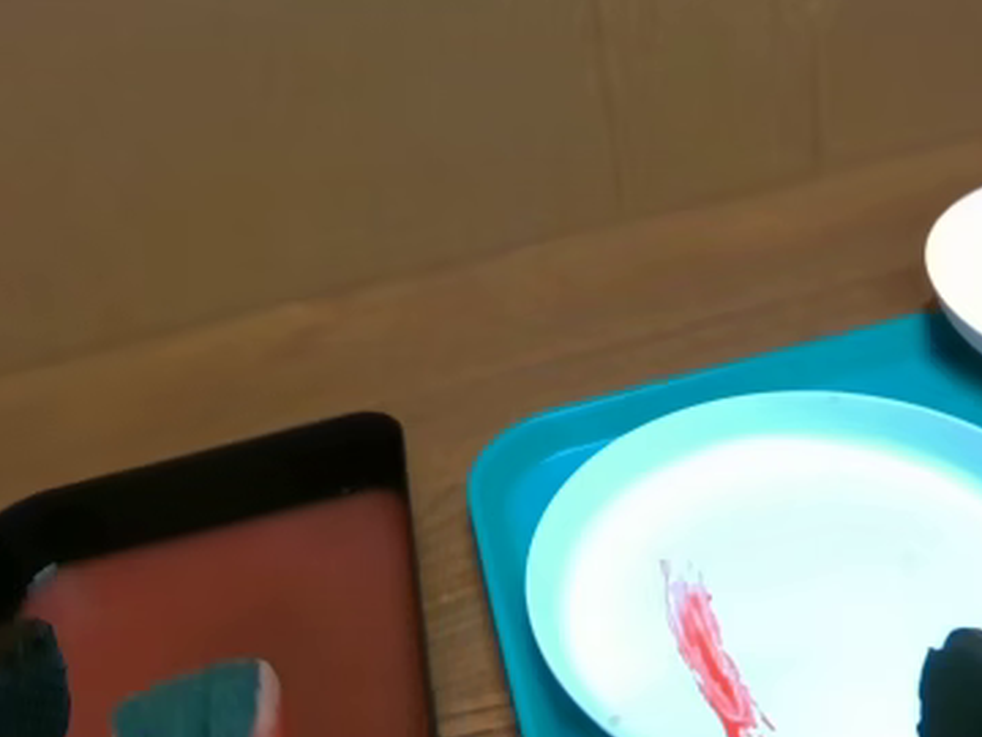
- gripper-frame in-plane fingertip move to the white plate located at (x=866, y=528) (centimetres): 13 to the right; 13 down
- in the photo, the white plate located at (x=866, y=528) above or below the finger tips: above
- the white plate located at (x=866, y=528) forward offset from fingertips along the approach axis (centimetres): 19
